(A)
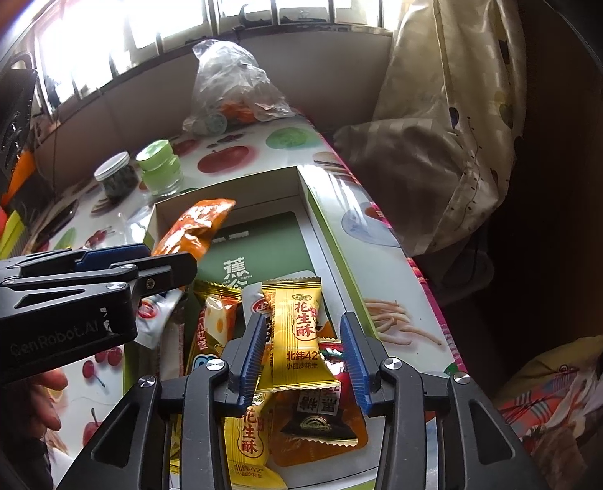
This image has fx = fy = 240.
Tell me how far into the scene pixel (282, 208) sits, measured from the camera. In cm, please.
22.6
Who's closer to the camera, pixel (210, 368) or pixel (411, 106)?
pixel (210, 368)
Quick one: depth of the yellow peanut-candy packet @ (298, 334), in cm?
11.1
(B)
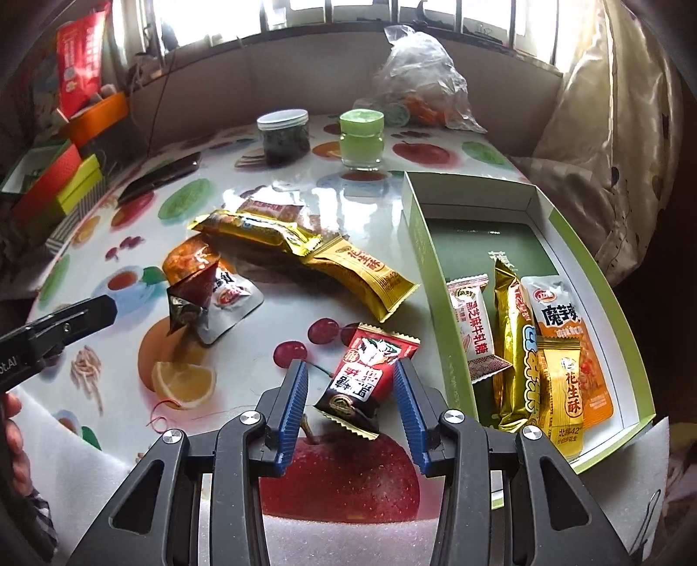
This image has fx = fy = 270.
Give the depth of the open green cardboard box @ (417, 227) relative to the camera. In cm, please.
18.5
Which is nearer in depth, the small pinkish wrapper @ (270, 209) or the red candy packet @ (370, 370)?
red candy packet
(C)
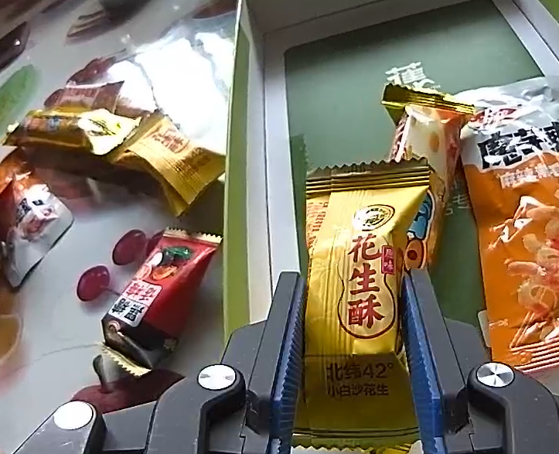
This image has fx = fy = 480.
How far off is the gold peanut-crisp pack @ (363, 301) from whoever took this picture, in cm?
11.2
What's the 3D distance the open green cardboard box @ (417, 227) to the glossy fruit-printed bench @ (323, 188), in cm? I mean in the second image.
12.9
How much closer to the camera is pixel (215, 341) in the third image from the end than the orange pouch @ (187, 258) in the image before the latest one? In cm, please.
7.7
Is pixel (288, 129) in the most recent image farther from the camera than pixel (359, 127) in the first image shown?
no
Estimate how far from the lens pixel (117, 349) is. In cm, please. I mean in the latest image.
17.3
